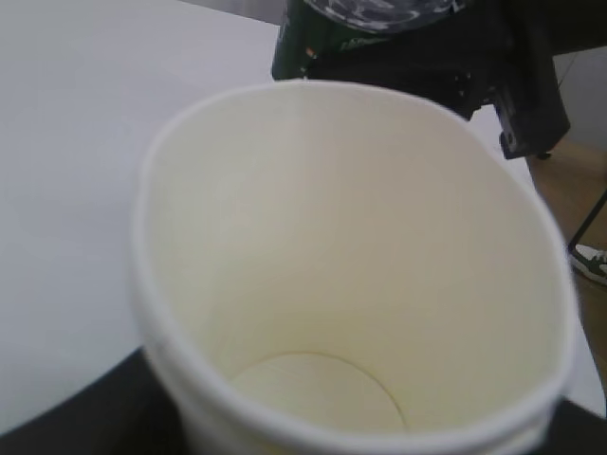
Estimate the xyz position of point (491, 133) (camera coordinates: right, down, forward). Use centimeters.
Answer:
(16.1, -6.7, 40.1)

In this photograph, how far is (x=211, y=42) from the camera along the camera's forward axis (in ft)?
1.467

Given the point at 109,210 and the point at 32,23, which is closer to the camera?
the point at 109,210

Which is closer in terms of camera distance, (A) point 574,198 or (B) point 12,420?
(B) point 12,420

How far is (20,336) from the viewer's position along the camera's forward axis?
0.184 meters

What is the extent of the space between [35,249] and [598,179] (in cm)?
195.1

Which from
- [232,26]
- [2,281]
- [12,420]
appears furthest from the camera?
[232,26]

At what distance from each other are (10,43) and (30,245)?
23.5 cm

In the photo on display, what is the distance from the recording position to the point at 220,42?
450 millimetres

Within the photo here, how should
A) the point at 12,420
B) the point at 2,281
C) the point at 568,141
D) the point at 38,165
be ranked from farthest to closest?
the point at 568,141, the point at 38,165, the point at 2,281, the point at 12,420

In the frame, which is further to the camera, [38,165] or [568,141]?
[568,141]

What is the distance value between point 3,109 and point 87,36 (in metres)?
0.137

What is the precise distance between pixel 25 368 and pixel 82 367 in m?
0.020

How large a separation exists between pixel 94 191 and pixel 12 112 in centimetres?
9.7

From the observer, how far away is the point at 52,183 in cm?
25.8

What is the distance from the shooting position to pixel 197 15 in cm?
49.4

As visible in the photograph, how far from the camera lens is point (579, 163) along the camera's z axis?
1807 mm

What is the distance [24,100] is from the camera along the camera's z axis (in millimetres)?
313

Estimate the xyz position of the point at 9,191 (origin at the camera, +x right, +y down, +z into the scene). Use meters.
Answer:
(-0.154, -0.010, 0.246)

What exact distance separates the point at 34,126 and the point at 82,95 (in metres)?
0.050

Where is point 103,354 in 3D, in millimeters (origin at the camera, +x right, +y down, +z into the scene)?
(-78, 56, 183)

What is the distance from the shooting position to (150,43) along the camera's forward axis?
420 mm

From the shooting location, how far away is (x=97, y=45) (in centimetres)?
39.6
